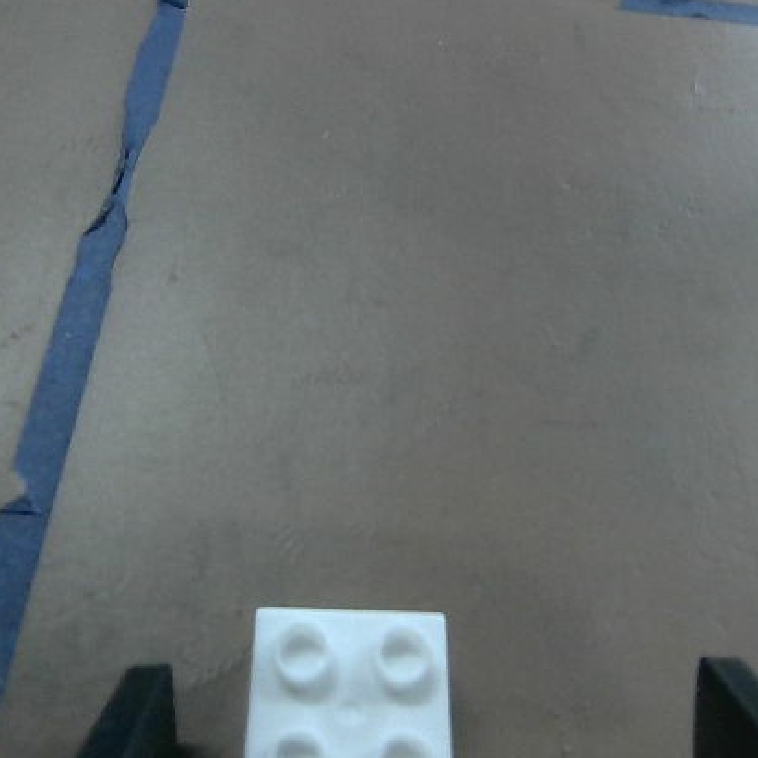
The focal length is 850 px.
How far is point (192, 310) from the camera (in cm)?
19.2
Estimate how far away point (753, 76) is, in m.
0.252
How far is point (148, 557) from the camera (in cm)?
16.3
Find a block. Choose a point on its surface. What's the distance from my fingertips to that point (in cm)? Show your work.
Where the fingertips would meet: at (432, 689), depth ≈ 16.0 cm
Block: at (349, 696), depth ≈ 13.5 cm
Forward = object depth − fingertip depth = 13.5 − 16.0 = -2.5 cm
Right of the fingertips ≈ -1.5 cm
Down from the fingertips ≈ -0.8 cm
Straight-line distance = √(forward² + right² + down²) = √((-2.5)² + (-1.5)² + (-0.8)²) = 3.0 cm
